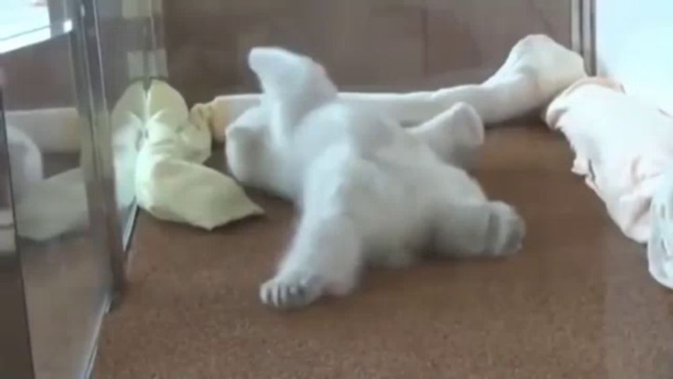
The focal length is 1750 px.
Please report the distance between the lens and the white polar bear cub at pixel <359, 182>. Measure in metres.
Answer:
Around 2.644 m.
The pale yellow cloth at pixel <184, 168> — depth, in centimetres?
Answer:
Approximately 294.4 cm.
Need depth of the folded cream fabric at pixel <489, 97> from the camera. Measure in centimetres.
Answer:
It's 330.9 cm away.
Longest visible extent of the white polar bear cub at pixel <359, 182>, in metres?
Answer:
That's around 0.476 m.
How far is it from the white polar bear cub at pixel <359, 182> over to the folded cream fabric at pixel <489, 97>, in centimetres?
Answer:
I'd say 73.1 cm.
